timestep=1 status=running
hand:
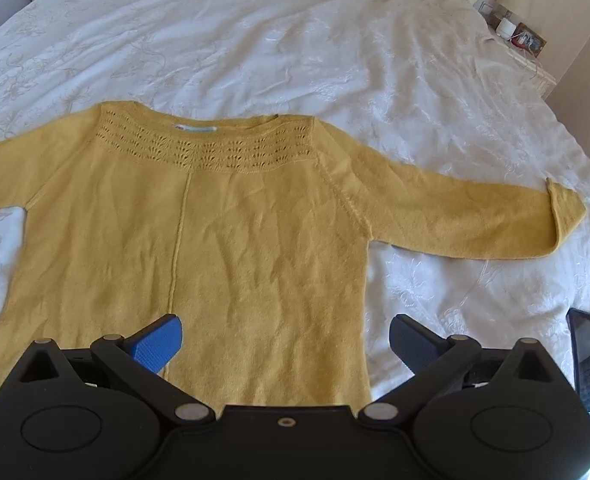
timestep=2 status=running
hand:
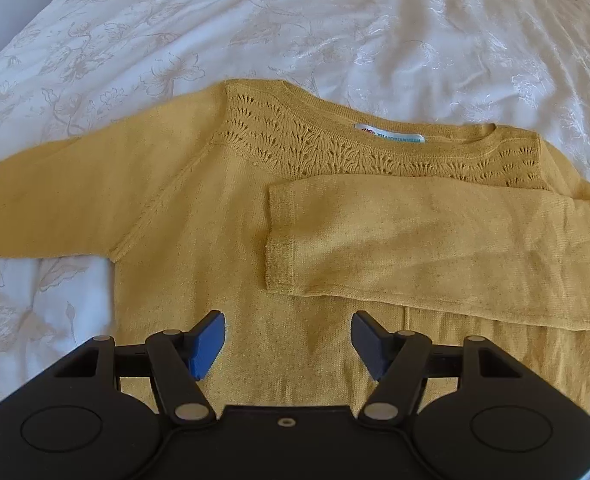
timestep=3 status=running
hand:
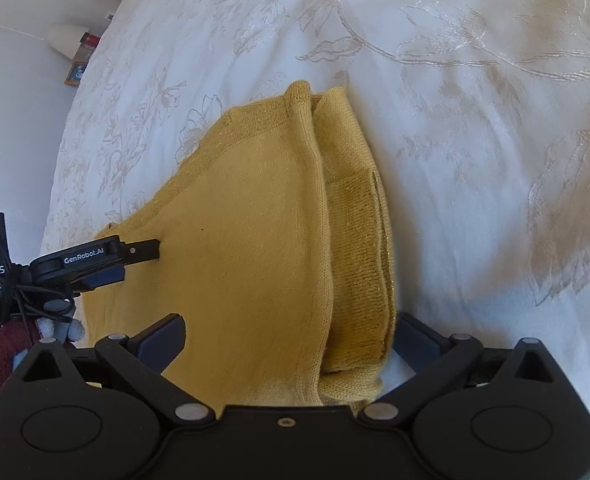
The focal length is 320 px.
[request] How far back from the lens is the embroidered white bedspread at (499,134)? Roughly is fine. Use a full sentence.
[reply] The embroidered white bedspread at (499,134) has a depth from the camera of 102 millimeters.
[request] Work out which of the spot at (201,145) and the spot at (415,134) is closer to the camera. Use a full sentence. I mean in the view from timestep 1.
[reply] Between the spot at (201,145) and the spot at (415,134), the one that comes first in depth is the spot at (201,145).
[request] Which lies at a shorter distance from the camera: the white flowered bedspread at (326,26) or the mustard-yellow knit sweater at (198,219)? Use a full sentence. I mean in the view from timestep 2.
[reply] Of the white flowered bedspread at (326,26) and the mustard-yellow knit sweater at (198,219), the lower depth value goes to the mustard-yellow knit sweater.
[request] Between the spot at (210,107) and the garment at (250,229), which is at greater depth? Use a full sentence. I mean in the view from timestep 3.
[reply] Between the spot at (210,107) and the garment at (250,229), the more distant from the lens is the spot at (210,107).
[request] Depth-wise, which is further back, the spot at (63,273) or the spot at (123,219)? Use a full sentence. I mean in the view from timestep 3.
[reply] Looking at the spot at (63,273) and the spot at (123,219), the one further back is the spot at (123,219).
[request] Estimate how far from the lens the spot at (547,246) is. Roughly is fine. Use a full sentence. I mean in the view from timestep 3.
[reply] Relative to the camera, the spot at (547,246) sits at a depth of 86 millimeters.
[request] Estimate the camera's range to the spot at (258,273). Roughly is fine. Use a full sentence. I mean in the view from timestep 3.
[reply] The distance from the camera to the spot at (258,273) is 169 millimeters.
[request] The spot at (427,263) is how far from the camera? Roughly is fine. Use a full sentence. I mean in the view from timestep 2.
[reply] The distance between the lens and the spot at (427,263) is 205 millimeters.
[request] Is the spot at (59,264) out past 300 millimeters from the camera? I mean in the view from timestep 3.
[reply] no
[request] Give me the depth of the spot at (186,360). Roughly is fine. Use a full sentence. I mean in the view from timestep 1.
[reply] The distance from the camera to the spot at (186,360) comes out to 258 millimeters.
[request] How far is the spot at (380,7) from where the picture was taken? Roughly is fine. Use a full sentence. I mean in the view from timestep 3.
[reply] The distance between the lens and the spot at (380,7) is 144 millimeters.
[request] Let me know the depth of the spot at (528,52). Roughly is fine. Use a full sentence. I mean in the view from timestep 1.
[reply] From the lens, the spot at (528,52) is about 1233 millimeters away.
